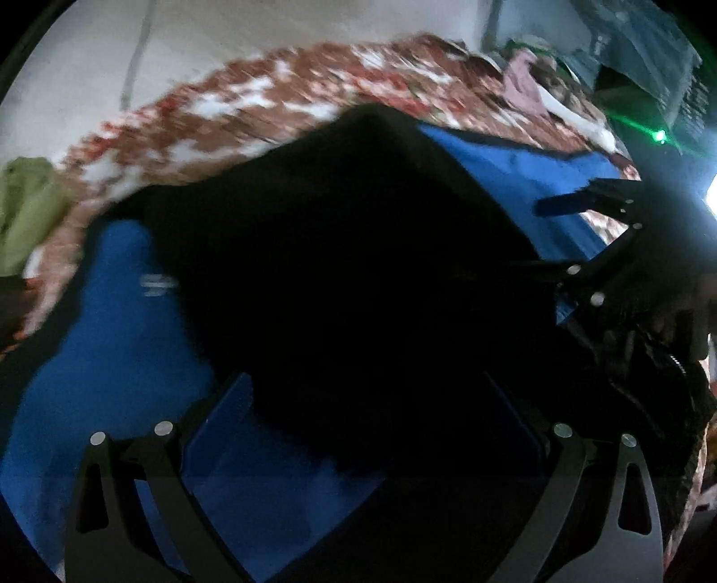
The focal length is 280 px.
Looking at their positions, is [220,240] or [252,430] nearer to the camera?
[252,430]

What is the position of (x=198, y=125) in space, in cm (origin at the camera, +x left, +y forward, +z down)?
(31.1, 37.9, -32.2)

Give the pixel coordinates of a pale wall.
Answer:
(223, 27)

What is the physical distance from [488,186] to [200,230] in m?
0.290

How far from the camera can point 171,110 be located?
39.2 centimetres

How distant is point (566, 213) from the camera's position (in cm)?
18.1

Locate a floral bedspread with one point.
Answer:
(268, 93)

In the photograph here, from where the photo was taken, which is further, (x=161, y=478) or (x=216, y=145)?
(x=216, y=145)

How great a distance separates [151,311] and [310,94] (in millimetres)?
526

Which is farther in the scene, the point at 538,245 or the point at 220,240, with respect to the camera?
the point at 538,245

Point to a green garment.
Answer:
[27,210]

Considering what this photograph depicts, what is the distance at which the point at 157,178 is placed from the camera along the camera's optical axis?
28.6cm

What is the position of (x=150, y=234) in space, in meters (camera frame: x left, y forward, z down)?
(0.194, 0.193, -0.056)

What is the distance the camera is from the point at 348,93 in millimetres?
485

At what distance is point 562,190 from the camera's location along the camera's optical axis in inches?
11.93

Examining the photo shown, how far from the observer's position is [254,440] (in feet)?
0.433

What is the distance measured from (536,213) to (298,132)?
35.3 cm

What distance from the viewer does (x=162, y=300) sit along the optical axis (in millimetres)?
177

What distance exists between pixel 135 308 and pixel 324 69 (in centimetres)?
66.8

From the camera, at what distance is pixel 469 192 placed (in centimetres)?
17.9
